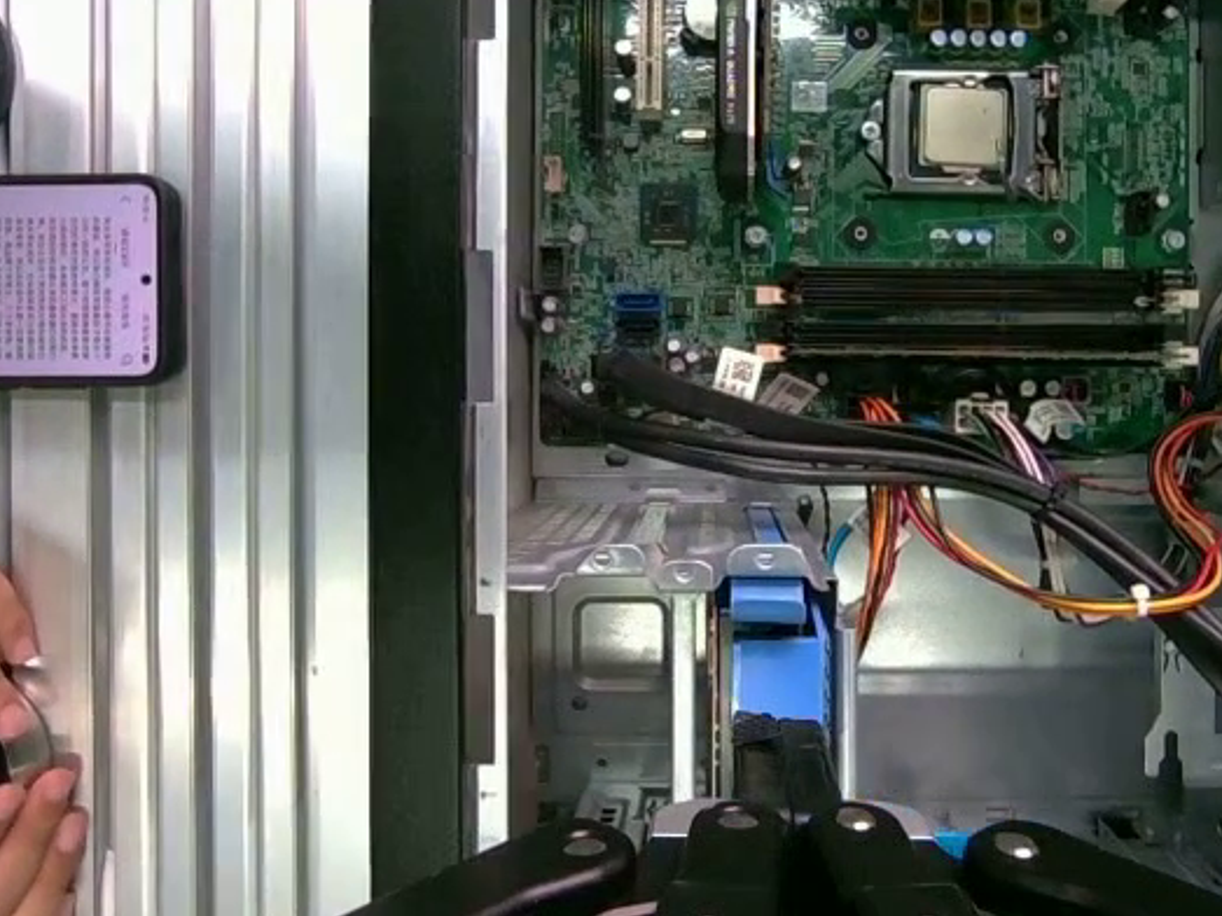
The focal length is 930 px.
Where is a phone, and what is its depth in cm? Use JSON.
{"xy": [71, 276], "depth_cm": 34.3}
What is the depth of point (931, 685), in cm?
36.0
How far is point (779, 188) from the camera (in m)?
0.342
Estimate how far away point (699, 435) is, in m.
0.275
